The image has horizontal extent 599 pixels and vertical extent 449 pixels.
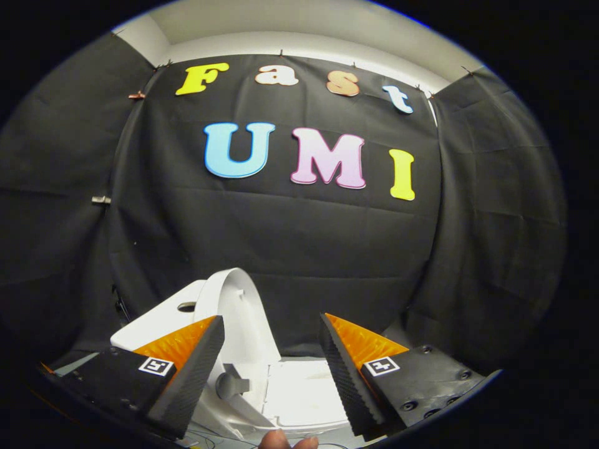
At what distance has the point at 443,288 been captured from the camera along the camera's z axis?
3.027 ft

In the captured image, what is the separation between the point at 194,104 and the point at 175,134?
22.5 cm

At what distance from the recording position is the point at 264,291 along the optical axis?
2.762 feet

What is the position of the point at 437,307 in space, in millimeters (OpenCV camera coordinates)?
(846, 542, 913)

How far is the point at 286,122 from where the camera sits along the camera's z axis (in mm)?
871

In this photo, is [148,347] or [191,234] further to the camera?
[191,234]

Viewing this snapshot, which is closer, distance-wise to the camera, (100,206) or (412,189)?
(100,206)

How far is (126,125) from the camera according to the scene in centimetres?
64.8

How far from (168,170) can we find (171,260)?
1.528 feet

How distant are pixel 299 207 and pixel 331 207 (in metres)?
0.142

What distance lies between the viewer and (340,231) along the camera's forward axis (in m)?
0.895

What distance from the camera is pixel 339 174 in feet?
2.962

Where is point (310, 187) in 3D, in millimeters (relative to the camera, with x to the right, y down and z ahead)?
(49, -184, 871)

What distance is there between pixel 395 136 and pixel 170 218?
126.2 cm

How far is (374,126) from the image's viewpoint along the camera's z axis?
0.963m

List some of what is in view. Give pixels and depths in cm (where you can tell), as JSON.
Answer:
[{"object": "hinge block", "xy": [233, 383]}, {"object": "toilet lid", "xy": [238, 305]}, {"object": "small metal fitting", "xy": [100, 200], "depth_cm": 58.5}]

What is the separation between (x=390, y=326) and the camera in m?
1.062

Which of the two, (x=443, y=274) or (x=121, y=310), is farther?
(x=443, y=274)
